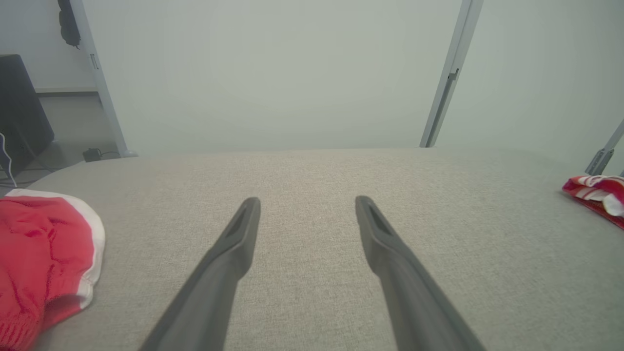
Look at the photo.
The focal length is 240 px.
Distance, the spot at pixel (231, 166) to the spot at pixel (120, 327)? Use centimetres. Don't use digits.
twenty-five centimetres
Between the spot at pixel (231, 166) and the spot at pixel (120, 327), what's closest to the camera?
the spot at pixel (120, 327)
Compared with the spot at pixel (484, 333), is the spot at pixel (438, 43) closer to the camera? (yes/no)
no
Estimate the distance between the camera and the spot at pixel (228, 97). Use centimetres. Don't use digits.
sixty-seven centimetres
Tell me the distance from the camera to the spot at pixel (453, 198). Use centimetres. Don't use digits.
thirty-three centimetres
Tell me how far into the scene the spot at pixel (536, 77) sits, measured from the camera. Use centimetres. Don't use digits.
eighty-one centimetres
